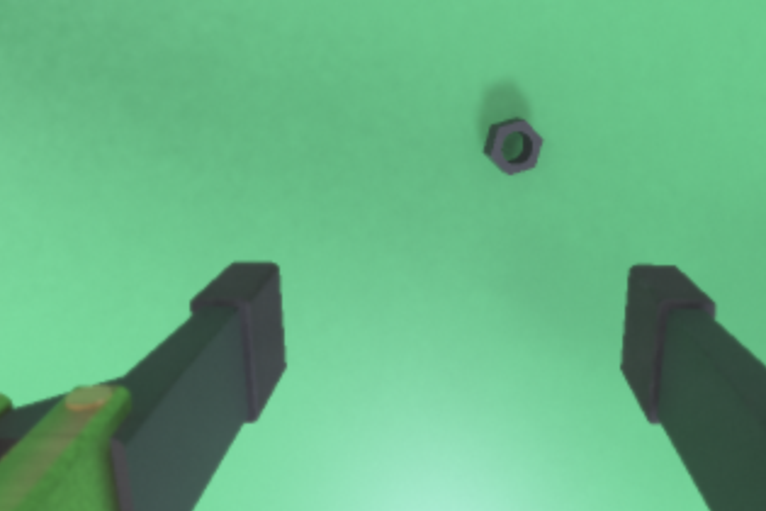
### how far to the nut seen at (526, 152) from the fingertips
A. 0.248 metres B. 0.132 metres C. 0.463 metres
B.

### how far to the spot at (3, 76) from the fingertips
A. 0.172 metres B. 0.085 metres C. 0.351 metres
A.

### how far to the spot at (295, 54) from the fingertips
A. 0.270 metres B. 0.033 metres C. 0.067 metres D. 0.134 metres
D.

